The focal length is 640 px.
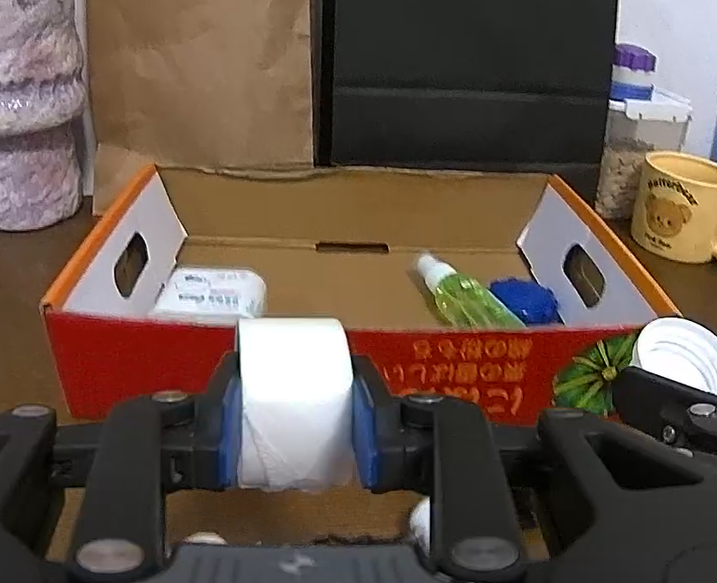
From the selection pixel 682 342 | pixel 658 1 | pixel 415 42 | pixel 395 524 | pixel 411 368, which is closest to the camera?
pixel 682 342

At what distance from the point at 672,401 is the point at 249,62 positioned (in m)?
0.457

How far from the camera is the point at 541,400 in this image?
0.328 m

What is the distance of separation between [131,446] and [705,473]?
0.080m

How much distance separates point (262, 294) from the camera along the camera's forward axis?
38.6 centimetres

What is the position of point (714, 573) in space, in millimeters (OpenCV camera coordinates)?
(38, 31, 55)

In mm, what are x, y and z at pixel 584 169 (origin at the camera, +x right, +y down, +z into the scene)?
(213, -108, 565)

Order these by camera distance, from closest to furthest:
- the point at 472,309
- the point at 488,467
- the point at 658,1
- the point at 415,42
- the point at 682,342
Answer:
1. the point at 488,467
2. the point at 682,342
3. the point at 472,309
4. the point at 415,42
5. the point at 658,1

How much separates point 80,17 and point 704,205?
23.66 inches

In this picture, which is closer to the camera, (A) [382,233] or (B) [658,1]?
(A) [382,233]

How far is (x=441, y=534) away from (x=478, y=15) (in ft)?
1.638

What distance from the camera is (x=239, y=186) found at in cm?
49.7

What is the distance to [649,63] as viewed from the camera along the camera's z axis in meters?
0.537

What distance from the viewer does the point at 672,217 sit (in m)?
0.524

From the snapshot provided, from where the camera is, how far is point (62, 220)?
0.544 meters

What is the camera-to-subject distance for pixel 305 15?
20.43 inches

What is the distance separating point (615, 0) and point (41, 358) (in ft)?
1.759

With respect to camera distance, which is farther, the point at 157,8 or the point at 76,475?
the point at 157,8

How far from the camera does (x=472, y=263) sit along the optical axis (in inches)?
20.22

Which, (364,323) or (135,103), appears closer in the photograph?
(364,323)

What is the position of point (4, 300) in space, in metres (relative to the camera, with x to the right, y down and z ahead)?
(-0.258, 0.012, 0.419)

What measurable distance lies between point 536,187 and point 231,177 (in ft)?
0.816

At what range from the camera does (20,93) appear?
0.452 metres
